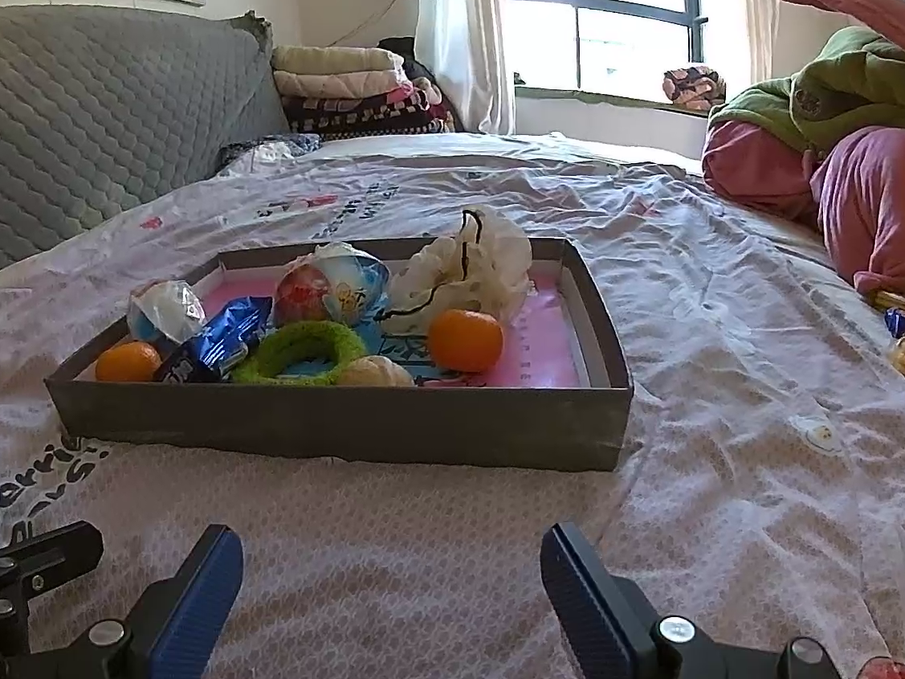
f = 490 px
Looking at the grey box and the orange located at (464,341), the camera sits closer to the grey box.
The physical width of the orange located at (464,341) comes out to thirty-seven millimetres.
